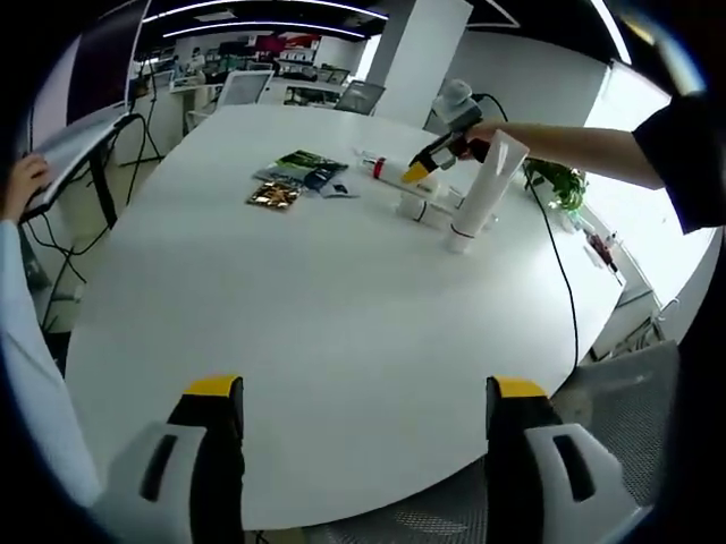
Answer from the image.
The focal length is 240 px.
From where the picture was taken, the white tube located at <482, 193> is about 270 mm away.
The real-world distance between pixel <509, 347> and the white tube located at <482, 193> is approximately 196 mm.
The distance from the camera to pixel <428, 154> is 349 mm.
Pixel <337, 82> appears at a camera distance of 2735 mm.
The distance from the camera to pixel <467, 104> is 276 mm.
